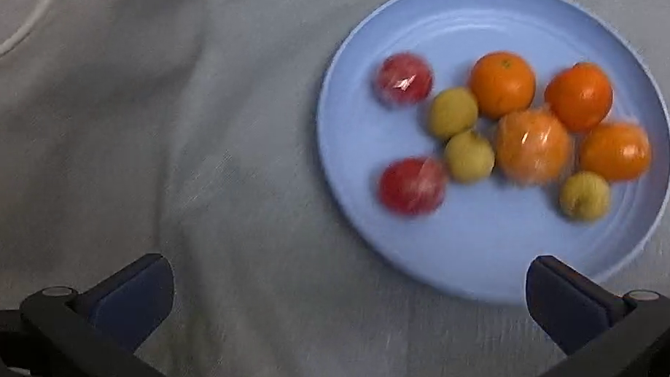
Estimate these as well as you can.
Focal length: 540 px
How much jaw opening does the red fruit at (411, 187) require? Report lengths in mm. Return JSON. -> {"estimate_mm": 33}
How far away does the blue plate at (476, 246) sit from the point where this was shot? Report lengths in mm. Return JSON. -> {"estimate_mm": 266}
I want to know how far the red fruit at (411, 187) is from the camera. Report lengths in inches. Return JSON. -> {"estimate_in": 10.2}
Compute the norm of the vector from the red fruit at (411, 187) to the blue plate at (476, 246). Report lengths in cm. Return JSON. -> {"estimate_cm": 4.7}
